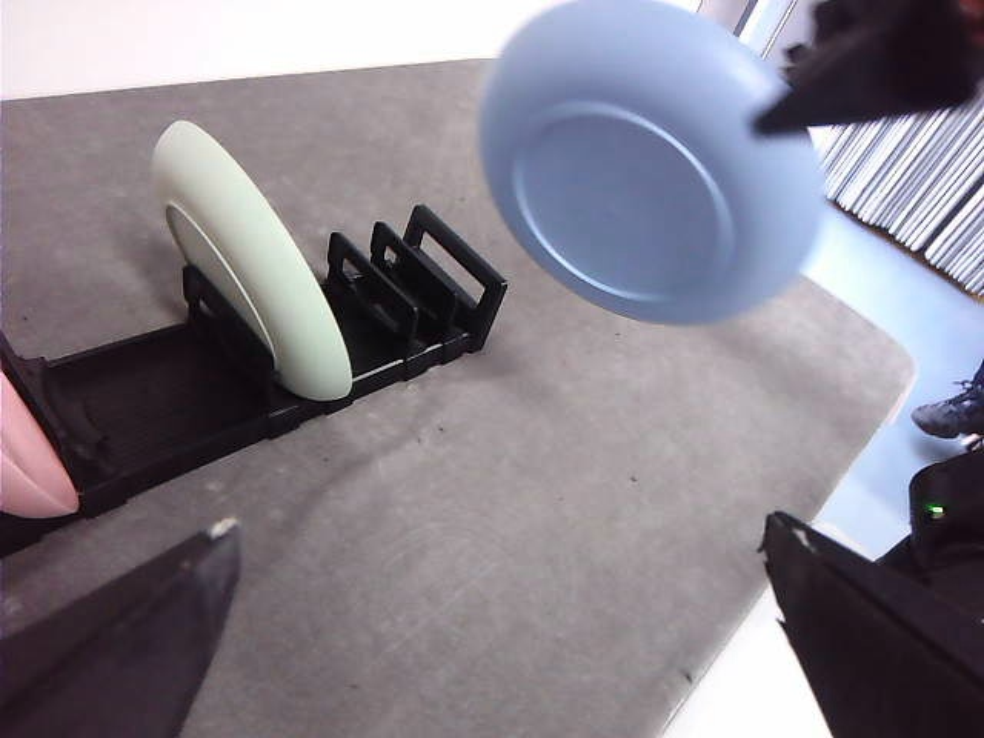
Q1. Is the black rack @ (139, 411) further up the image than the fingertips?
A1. Yes.

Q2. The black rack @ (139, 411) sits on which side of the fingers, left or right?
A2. Pretty sure it's left.

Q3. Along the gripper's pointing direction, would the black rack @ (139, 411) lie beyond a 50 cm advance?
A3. No.

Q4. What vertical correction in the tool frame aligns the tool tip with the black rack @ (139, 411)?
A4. Shift 12.2 cm down.

